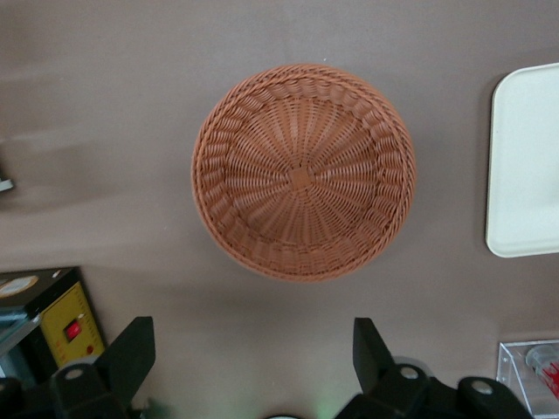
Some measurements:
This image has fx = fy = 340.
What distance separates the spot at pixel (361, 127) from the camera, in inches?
Close to 17.8 inches.
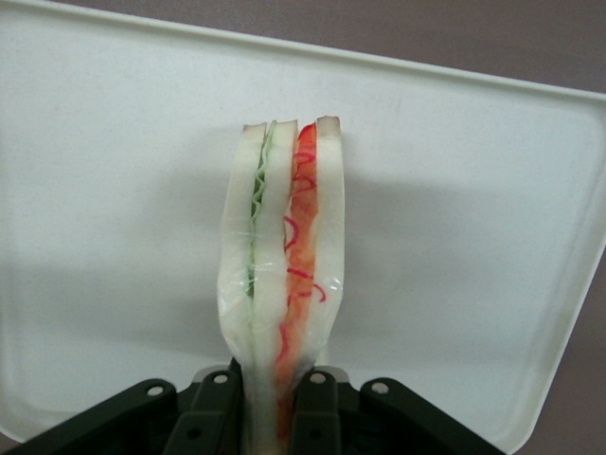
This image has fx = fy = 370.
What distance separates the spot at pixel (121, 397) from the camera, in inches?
Close to 4.2 inches.
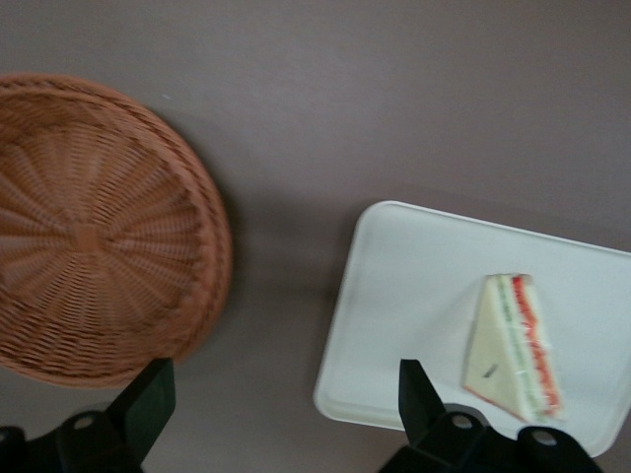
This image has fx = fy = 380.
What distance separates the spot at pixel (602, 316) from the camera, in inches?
Close to 17.1 inches.
